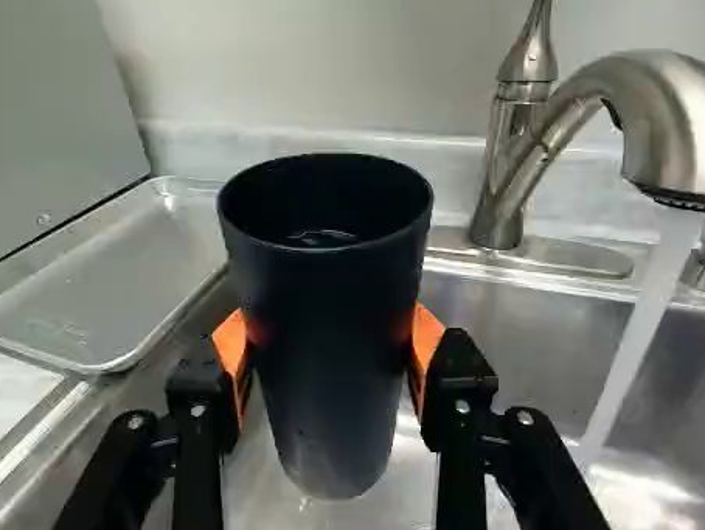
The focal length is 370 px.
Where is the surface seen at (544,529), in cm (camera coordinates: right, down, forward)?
(5.0, 6.9, 10.3)

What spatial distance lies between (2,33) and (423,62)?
0.432 m

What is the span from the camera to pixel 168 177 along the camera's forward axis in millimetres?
544

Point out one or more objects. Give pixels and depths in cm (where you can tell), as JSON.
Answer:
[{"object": "dark cup", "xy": [328, 311]}, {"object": "faucet", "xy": [691, 140], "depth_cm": 14.7}, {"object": "shallow metal tray", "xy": [93, 289], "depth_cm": 36.5}, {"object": "sink", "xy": [513, 328], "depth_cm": 40.3}]

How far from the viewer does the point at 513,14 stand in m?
0.379

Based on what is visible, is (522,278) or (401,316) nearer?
(401,316)

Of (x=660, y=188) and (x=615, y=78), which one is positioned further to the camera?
(x=615, y=78)

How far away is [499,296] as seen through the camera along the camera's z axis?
1.278 ft

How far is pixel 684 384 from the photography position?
1.237 feet

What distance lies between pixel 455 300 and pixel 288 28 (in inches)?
14.87

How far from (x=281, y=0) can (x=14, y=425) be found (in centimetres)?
48.4

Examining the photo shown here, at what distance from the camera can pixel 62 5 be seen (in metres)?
0.366

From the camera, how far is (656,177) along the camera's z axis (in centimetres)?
15.0

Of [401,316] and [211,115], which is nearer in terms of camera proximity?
[401,316]

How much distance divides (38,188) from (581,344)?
1.977 ft

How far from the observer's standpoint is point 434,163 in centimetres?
46.2

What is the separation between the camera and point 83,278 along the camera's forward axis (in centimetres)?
38.0

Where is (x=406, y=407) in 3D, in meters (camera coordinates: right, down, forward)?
(0.067, 0.181, 0.484)
